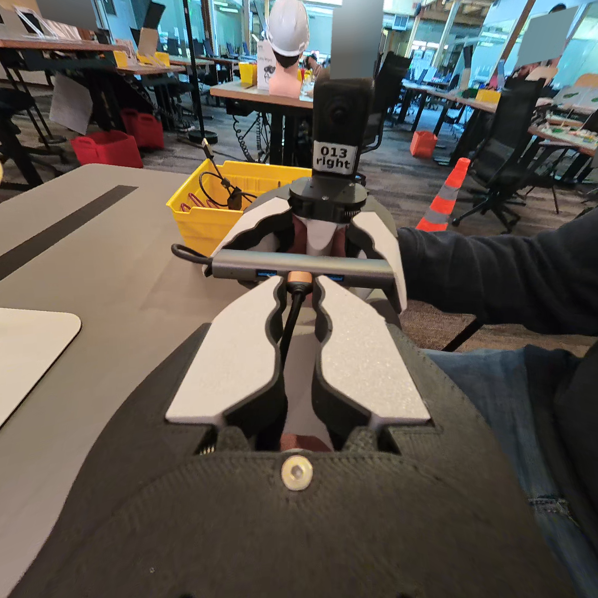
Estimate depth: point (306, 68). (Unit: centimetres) 198.0
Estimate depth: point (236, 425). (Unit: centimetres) 6.5
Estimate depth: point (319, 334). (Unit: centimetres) 10.4
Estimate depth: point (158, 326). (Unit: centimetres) 32.3
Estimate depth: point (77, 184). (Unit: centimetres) 58.5
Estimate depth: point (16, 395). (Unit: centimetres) 24.4
